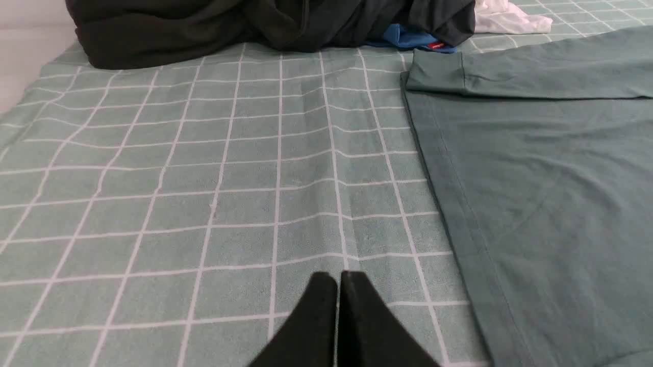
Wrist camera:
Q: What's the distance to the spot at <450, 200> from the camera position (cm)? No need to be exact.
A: Around 34 cm.
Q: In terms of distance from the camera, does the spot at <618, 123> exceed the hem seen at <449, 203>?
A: Yes.
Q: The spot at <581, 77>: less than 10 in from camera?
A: No.
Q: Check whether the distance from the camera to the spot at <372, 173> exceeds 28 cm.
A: Yes.
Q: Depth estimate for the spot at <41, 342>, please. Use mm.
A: Close to 258 mm.
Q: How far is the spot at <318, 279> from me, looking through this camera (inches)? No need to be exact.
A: The spot at <318, 279> sits about 4 in away.
